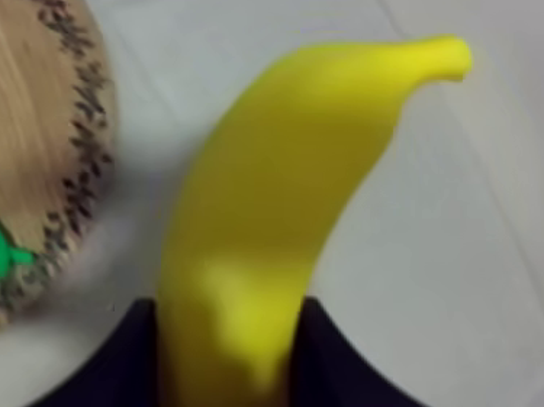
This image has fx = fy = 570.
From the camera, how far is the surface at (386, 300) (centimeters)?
Around 39.6 cm
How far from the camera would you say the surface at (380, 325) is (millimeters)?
Around 392 mm
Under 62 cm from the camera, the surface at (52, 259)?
Yes
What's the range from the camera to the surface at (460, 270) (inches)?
Around 16.6 in
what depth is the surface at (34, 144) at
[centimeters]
Around 32.5 cm
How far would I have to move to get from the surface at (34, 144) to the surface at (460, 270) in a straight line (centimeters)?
Around 32.1 cm
